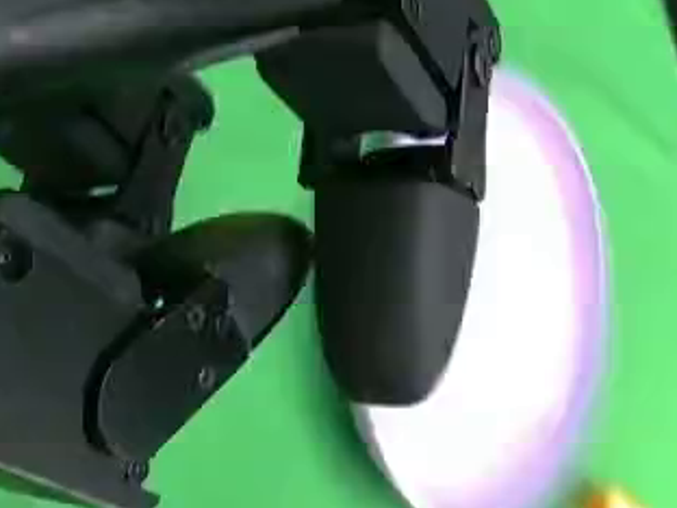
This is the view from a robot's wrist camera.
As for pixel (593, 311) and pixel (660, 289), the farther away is pixel (660, 289).
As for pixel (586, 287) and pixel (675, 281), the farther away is pixel (675, 281).
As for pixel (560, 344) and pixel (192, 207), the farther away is pixel (560, 344).
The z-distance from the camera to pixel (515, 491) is 389mm.
